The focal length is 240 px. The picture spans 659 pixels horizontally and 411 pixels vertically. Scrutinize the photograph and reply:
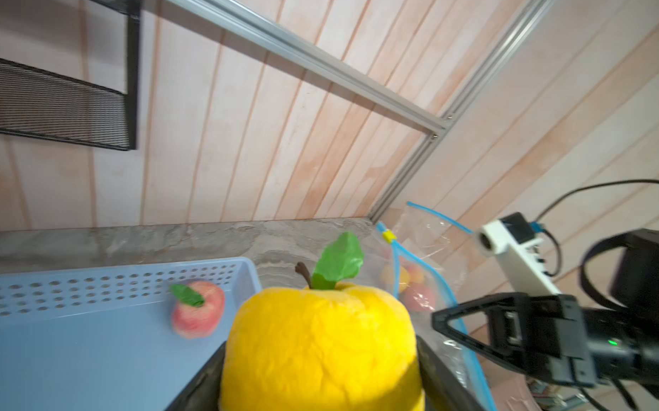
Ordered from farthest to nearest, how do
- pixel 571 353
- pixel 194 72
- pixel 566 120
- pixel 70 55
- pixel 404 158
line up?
pixel 404 158 > pixel 566 120 > pixel 194 72 > pixel 70 55 > pixel 571 353

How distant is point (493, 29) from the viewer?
581 mm

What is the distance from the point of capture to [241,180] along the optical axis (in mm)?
494

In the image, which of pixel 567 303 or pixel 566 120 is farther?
pixel 566 120

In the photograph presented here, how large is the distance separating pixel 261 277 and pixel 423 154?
1.893 feet

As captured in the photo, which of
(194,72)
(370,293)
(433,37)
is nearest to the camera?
(370,293)

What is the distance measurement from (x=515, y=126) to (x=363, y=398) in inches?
29.35

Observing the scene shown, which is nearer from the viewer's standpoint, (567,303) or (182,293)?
(567,303)

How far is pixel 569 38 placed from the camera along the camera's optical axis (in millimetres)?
544

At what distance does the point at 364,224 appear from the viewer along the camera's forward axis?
83.4cm

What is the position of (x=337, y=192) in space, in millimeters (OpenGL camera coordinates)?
(22, 34, -699)

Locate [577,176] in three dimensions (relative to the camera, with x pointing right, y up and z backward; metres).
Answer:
(0.540, 0.059, -0.542)

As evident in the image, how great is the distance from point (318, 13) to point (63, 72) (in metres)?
0.33

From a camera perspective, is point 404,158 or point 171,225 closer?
point 171,225

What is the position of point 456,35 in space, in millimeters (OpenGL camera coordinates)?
(274, 344, -537)

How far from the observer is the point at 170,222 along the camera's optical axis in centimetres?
46.4

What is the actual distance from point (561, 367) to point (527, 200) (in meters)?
0.52

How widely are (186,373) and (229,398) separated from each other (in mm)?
348

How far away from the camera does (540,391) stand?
47.3 cm

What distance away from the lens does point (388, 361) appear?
68 mm

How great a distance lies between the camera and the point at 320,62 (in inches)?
15.60

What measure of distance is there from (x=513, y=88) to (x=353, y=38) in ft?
1.48

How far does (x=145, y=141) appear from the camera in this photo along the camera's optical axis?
1.153 ft
